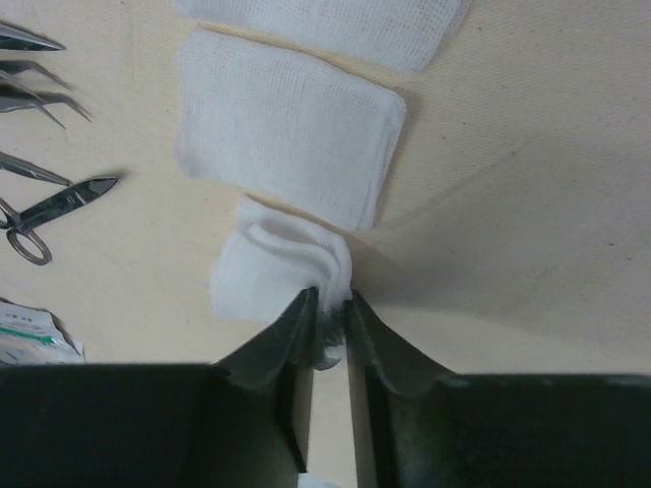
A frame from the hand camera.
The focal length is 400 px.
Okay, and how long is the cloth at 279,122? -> Approximately 2.7 inches.
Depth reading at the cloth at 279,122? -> Approximately 4.7 inches.
